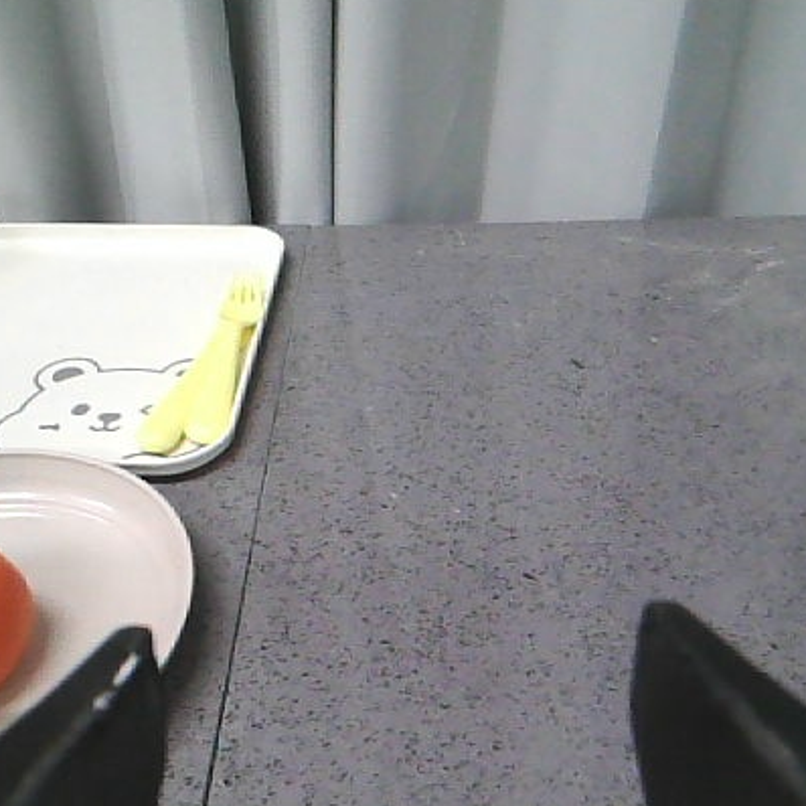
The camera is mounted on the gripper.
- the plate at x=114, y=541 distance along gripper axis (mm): 298
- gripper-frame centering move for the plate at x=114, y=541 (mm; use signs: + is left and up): (127, -137)
